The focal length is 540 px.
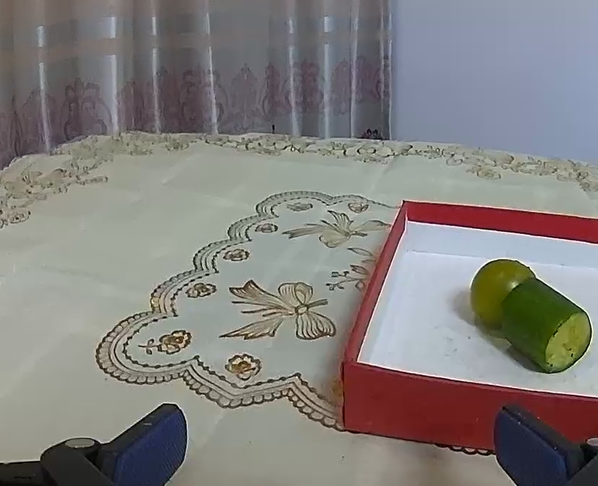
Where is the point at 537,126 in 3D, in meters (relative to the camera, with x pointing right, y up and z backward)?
(0.550, 0.280, -1.161)

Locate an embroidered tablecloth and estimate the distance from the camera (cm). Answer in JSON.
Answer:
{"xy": [56, 307], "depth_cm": 30.8}

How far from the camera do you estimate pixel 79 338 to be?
27.6 cm

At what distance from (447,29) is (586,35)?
0.346 meters

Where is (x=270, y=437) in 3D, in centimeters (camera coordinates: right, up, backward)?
(-1.2, -7.7, -20.7)

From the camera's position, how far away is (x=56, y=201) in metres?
0.496

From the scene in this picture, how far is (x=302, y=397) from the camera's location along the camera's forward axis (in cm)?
22.8

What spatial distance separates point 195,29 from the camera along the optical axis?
977 mm

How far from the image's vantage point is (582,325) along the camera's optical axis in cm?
22.4

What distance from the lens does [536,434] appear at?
4.04 inches

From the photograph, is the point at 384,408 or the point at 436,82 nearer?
the point at 384,408

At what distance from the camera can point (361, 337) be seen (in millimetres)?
218

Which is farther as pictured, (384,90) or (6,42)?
(384,90)

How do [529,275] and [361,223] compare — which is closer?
[529,275]

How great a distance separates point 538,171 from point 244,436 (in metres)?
0.481

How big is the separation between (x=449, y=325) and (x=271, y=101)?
1.011m

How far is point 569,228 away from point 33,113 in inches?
33.72

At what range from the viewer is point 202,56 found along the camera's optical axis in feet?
3.279
